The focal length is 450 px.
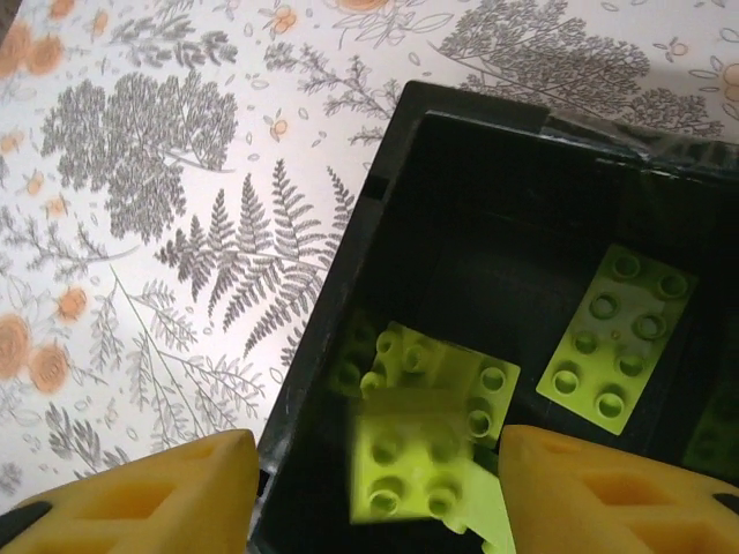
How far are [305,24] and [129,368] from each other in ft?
0.70

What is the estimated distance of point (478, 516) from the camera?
0.481 feet

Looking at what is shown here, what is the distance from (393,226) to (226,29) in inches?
8.16

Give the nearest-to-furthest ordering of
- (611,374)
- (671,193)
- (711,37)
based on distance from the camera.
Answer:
(671,193), (611,374), (711,37)

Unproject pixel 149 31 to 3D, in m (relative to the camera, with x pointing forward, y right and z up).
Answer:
(0.287, -0.144, 0.158)

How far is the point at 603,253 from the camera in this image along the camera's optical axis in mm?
177

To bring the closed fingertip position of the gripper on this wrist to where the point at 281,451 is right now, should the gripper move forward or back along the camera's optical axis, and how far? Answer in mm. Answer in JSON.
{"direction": "forward", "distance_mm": 32}

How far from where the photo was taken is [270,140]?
0.24 metres

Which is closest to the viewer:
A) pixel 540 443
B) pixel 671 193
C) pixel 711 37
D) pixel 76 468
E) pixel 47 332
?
pixel 540 443

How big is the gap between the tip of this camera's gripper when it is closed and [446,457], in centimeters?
6.6

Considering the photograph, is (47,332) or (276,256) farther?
(47,332)

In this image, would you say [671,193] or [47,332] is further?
[47,332]

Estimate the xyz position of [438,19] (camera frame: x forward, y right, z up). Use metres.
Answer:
(0.223, 0.033, 0.129)

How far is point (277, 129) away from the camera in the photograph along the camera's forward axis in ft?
0.79

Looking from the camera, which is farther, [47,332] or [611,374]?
[47,332]

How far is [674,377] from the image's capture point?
6.25 inches

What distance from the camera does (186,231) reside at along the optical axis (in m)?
0.25

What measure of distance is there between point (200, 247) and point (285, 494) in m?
0.15

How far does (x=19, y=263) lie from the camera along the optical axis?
285 millimetres

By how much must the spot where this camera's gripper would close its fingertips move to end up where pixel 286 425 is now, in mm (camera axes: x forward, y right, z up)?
(33, -25, -6)

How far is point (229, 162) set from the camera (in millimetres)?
248

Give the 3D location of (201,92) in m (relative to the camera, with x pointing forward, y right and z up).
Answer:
(0.263, -0.101, 0.108)

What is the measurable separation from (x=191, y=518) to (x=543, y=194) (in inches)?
5.39

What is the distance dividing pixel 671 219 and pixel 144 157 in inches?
10.56

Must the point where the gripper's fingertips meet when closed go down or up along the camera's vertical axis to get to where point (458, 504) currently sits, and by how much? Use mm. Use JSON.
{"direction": "down", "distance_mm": 41}

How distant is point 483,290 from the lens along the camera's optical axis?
189 millimetres

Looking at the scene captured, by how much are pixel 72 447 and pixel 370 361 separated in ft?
0.65
